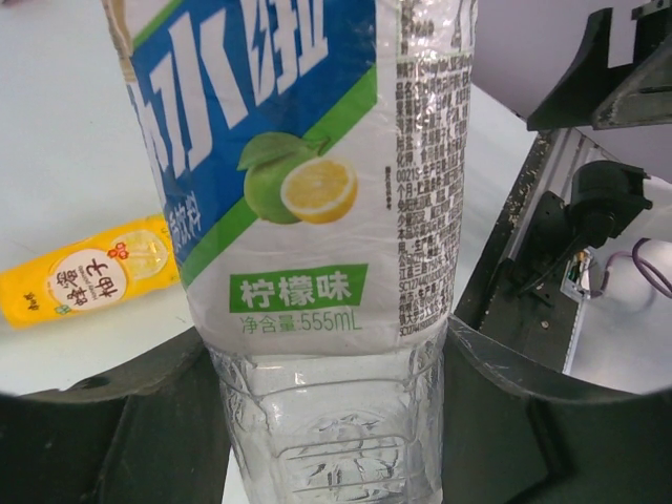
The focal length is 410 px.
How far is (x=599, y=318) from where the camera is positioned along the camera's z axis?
1.860 feet

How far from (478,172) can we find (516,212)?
84 mm

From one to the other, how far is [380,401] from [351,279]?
3.3 centimetres

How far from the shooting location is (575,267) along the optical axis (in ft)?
1.932

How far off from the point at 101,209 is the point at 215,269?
1.322 feet

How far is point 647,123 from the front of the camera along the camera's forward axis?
28.9cm

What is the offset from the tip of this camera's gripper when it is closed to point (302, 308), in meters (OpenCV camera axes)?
(-0.006, -0.007, -0.066)

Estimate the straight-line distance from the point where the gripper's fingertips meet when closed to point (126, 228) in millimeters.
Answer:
277

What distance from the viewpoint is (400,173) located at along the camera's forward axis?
7.4 centimetres

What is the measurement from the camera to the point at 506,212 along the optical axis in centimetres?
61.9

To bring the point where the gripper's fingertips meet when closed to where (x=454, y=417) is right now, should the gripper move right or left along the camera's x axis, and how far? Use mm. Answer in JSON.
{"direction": "right", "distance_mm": 31}

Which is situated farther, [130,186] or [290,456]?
[130,186]

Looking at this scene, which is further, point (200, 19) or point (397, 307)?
point (397, 307)

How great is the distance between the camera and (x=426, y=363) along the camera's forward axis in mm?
96

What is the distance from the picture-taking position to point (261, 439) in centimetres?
9.9

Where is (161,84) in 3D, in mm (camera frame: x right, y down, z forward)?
(-30, -29, 68)

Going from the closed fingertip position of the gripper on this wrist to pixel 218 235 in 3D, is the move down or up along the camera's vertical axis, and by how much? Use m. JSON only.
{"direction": "up", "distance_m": 0.021}

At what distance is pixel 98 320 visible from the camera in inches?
14.56

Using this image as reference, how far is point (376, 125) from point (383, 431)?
0.234 ft

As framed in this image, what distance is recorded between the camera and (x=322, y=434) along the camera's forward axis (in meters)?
0.098

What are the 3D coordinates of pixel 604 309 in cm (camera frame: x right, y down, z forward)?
(37.7, 7.7, 57.9)

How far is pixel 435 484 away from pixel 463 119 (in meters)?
0.095

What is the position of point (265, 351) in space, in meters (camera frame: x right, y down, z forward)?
(-0.016, 0.021, 0.089)

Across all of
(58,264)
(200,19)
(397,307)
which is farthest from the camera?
(58,264)

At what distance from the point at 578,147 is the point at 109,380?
0.848m

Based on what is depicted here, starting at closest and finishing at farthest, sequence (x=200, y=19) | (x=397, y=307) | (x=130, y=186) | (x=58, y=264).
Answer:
(x=200, y=19) < (x=397, y=307) < (x=58, y=264) < (x=130, y=186)

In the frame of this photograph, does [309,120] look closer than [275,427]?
Yes
